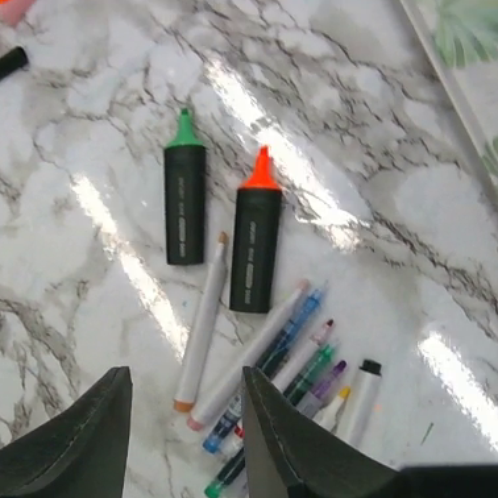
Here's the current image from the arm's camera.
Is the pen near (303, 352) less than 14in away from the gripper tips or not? Yes
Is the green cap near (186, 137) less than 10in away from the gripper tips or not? Yes
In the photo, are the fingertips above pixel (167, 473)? Yes
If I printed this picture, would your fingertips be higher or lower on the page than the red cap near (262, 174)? Lower
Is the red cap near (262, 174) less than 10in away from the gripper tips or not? Yes
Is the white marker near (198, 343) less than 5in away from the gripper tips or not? No
